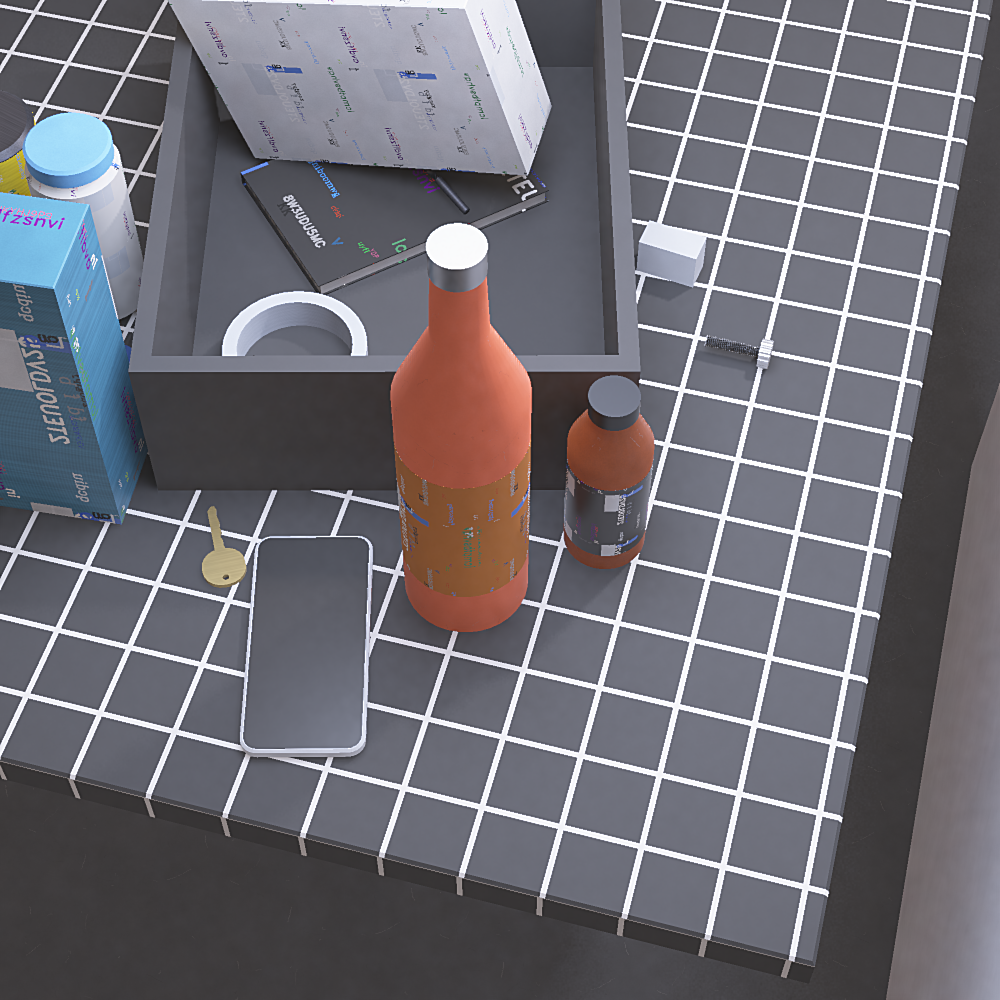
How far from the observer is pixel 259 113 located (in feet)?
4.352

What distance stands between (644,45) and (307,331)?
0.373 m

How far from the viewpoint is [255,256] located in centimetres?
133.4

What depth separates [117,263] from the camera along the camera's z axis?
4.125 ft

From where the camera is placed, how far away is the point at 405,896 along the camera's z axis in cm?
198.4

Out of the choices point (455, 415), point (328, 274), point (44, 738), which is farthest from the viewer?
point (328, 274)

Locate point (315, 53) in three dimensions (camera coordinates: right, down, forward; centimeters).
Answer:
(-12.0, -29.1, 125.0)

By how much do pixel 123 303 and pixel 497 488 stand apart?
36.8 centimetres

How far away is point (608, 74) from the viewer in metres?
1.269

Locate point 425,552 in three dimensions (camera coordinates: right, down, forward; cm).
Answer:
(-4.3, 3.0, 110.4)

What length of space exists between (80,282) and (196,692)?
252 millimetres

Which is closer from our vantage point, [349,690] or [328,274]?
[349,690]

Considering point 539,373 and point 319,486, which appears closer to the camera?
point 539,373

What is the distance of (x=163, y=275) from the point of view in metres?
1.173

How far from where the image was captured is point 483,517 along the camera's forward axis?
106.6cm

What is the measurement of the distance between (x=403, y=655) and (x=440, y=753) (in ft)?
0.229

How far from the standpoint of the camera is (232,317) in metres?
1.302
